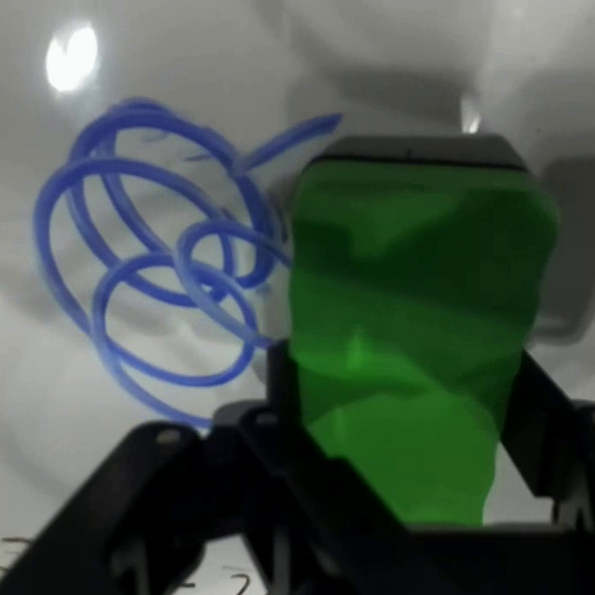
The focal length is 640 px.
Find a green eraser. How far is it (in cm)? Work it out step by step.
Position in the image: (423, 261)
Opposite edges: (292, 328), (529, 332)
Span in pixels = sqrt((529 - 292)**2 + (332 - 328)**2) = 237 px
Real span ~ 5.3 cm
Depth = focal length * real span / span in pixels = 640 * 5.3 / 237 = 14.3 cm
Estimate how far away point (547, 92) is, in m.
0.139
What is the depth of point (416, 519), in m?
0.164
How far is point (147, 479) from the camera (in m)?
0.104
